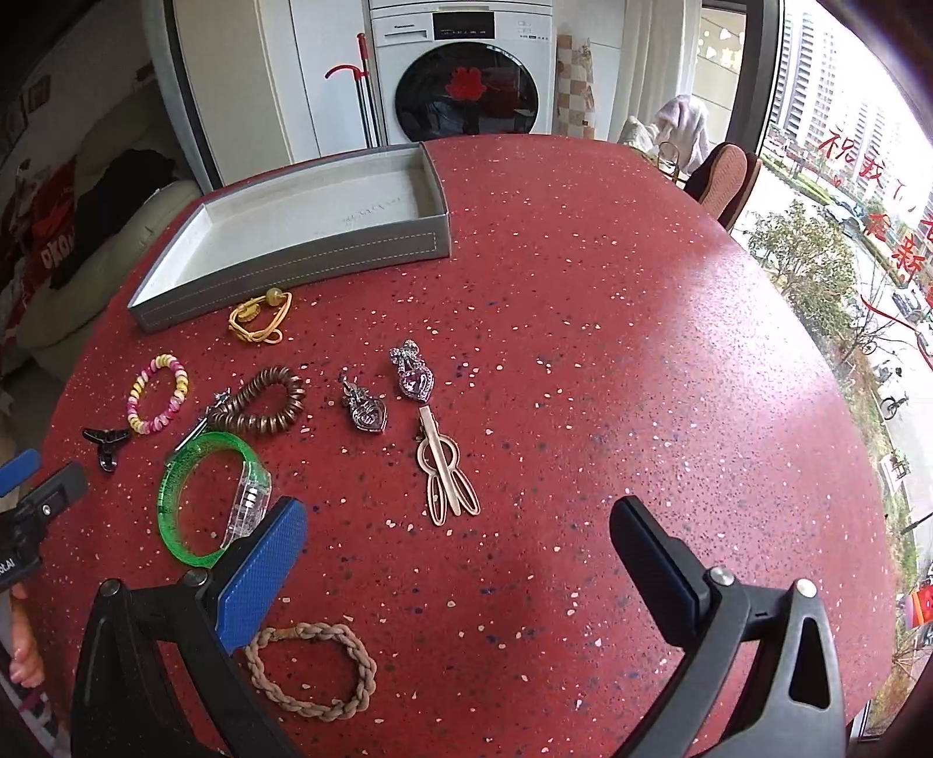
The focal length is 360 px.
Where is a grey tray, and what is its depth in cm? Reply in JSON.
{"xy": [371, 209], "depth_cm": 30.0}
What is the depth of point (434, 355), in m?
0.20
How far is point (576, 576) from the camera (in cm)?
13.3
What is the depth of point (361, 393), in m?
0.18
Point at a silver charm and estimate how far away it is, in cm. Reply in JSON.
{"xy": [416, 380], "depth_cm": 18.2}
